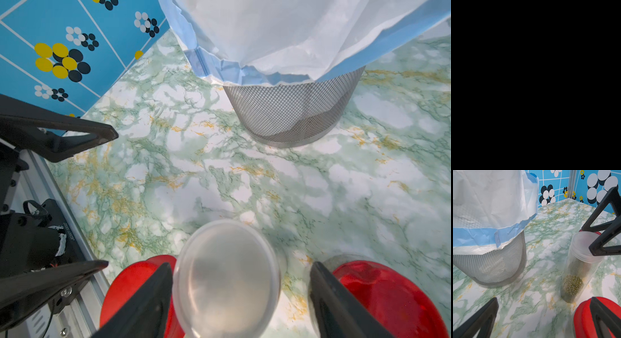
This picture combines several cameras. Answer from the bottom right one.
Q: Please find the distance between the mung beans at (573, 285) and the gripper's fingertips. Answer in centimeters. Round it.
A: 12
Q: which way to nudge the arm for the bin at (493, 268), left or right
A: left
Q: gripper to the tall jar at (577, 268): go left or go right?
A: right
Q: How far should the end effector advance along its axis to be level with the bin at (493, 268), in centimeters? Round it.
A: 12
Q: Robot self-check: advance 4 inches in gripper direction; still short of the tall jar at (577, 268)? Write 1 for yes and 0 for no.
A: 0
